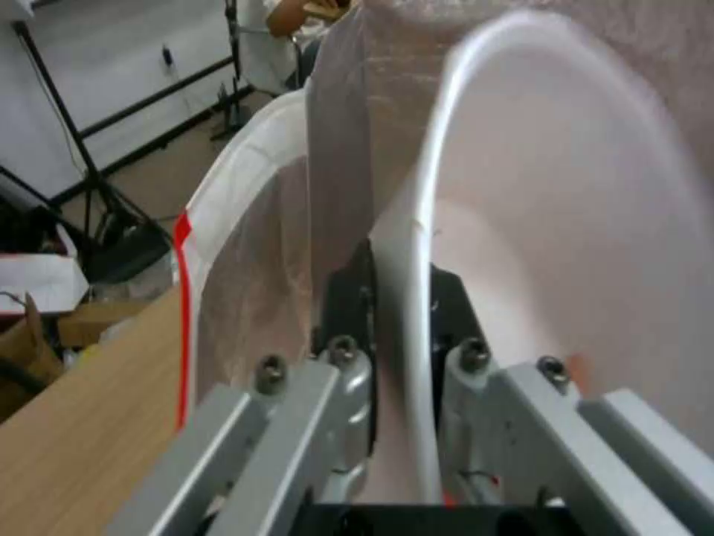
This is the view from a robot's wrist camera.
Pixel 616,273 to pixel 145,355, how far?
A) 0.307 m B) 0.182 m C) 0.519 m
C
Would pixel 145,30 be more than 1 m from the camera in this shot?
A) No B) Yes
B
Judge whether pixel 701,327 lies more than 0.1 m away from the camera.
A) Yes B) No
A
From where this photo was taken, how far away is pixel 145,355?
A) 0.745 m B) 0.480 m C) 1.156 m D) 0.309 m
B
Work out how far pixel 616,273 is from the camera's viewpoint.
A) 0.566 m B) 0.343 m C) 0.208 m D) 0.934 m
C
